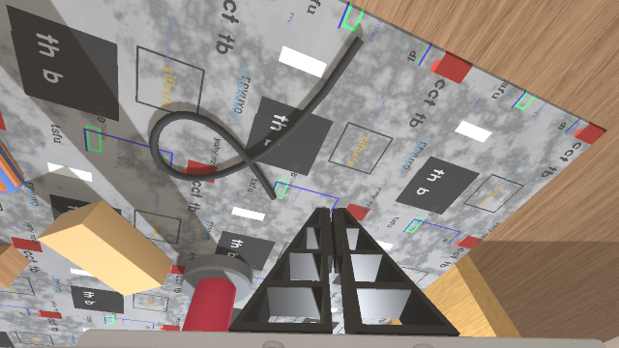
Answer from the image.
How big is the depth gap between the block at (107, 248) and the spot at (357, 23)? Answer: 7.6 cm.
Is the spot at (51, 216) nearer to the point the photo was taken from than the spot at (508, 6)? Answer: Yes.
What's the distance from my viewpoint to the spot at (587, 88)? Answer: 114.2 cm.
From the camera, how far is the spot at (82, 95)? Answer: 20.4 cm.
